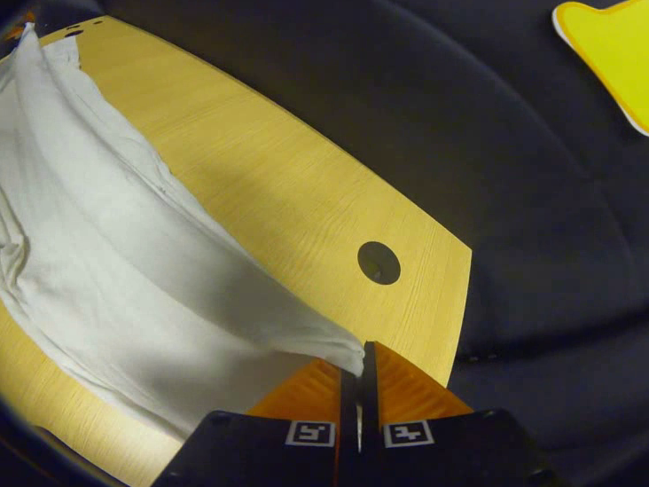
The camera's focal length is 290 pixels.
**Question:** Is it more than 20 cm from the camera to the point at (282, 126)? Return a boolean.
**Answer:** True

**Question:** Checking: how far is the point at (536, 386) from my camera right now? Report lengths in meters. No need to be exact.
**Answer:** Around 0.34 m.

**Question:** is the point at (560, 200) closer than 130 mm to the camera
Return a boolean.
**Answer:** False

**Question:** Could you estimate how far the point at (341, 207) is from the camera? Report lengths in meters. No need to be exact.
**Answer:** Around 0.35 m.

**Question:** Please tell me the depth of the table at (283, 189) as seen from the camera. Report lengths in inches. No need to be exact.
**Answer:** Around 13 in.

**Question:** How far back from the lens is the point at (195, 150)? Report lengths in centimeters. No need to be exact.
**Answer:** Around 29 cm.

